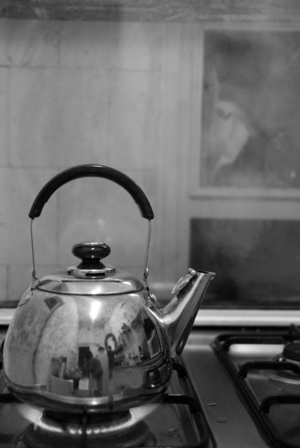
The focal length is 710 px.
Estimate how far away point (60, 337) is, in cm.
76.2
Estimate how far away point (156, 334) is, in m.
0.81
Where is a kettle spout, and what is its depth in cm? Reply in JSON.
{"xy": [185, 308], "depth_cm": 86.0}
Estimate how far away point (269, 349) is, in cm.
114.4
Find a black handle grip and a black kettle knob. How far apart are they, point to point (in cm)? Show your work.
Black handle grip: pixel (92, 173), depth: about 83.5 cm
Black kettle knob: pixel (91, 251), depth: about 80.9 cm
Offset in the image plane: about 9.2 cm
Depth offset = 83.5 - 80.9 = 2.6 cm
Total distance = sqrt(offset in the image plane^2 + depth offset^2) = sqrt(9.2^2 + 2.6^2) = 9.6 cm
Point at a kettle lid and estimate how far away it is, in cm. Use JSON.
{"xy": [90, 275], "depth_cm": 80.5}
